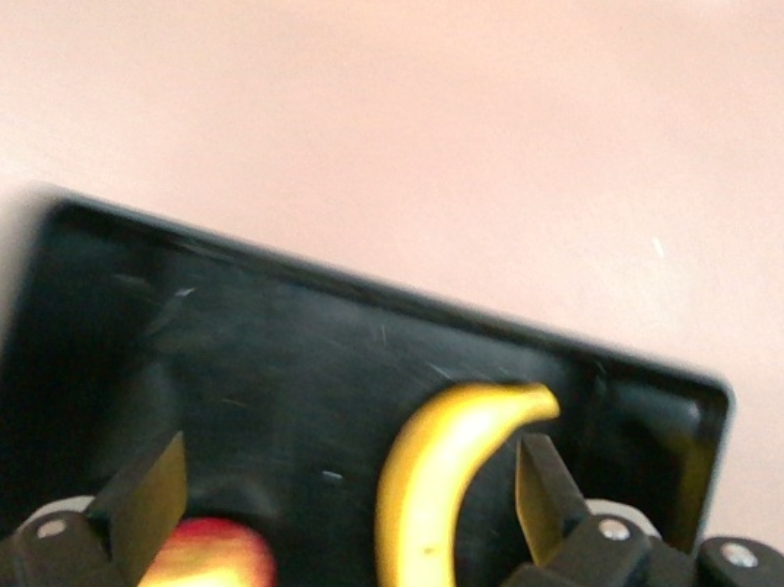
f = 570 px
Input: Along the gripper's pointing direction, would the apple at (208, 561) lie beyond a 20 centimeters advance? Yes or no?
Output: no
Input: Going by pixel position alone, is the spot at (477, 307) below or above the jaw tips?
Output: above
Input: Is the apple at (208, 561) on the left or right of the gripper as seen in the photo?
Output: left
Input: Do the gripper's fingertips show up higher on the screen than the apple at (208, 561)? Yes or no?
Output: yes
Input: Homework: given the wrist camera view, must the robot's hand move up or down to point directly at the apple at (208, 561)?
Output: down
